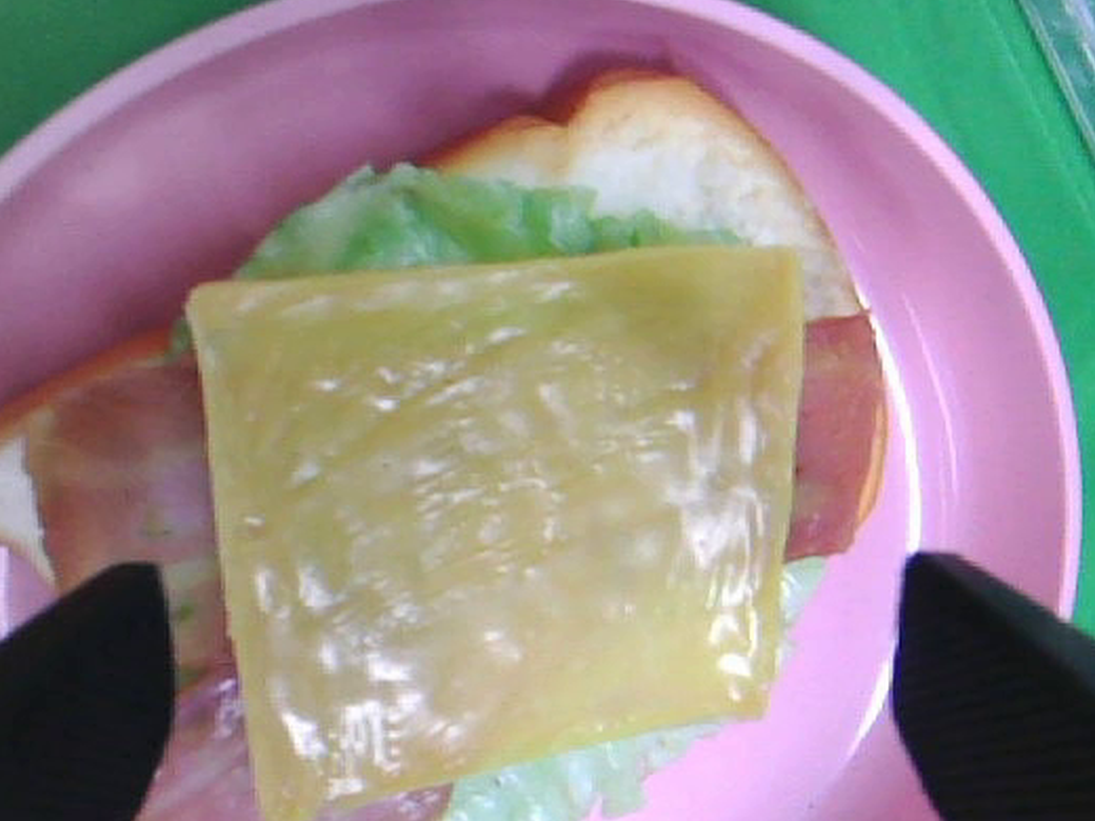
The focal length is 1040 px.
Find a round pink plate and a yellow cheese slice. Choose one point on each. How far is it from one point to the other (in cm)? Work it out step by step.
Round pink plate: at (152, 182), depth: about 14.7 cm
Yellow cheese slice: at (504, 478), depth: about 15.6 cm
Offset across the image: about 6.5 cm
Depth offset = 15.6 - 14.7 = 0.9 cm
Straight-line distance = sqrt(offset across the image^2 + depth offset^2) = sqrt(6.5^2 + 0.9^2) = 6.6 cm
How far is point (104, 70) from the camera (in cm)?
16.0
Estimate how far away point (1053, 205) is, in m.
0.212
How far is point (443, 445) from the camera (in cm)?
15.3
